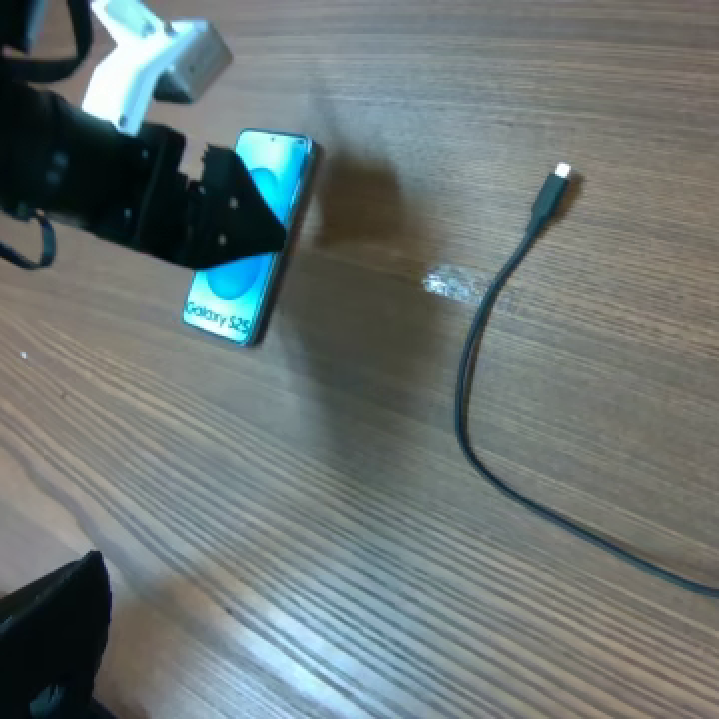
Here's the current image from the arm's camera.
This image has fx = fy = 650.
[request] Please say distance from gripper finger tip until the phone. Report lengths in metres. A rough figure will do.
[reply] I estimate 0.37 metres.
